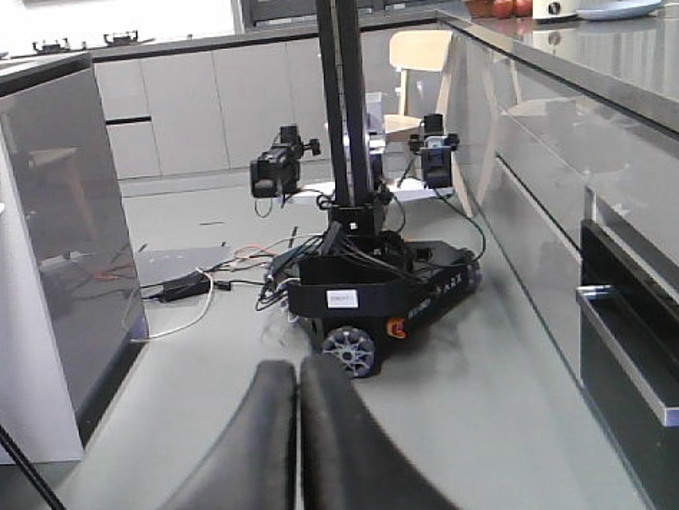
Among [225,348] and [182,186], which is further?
[182,186]

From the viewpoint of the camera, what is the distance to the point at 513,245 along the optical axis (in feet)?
7.693

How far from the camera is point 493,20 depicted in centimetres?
250.3

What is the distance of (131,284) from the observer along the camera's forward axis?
88.64 inches

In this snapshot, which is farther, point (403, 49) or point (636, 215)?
point (403, 49)

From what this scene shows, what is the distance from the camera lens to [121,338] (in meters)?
2.139

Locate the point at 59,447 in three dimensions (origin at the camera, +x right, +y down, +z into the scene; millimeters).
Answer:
(-701, 483, 1764)

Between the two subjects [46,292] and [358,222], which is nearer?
[46,292]

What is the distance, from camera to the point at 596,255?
1424 mm

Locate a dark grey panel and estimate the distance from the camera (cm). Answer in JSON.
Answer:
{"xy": [62, 234], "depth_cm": 175.7}

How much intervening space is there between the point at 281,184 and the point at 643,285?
127.2 centimetres

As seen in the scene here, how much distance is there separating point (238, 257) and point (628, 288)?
2009 mm

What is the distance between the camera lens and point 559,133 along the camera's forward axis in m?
1.550

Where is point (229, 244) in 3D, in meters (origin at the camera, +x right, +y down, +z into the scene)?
(-0.502, -0.048, 3.209)

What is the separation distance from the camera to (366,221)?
85.14 inches

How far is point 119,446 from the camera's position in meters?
1.798

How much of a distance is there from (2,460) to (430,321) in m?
1.266

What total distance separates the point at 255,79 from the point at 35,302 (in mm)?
2644
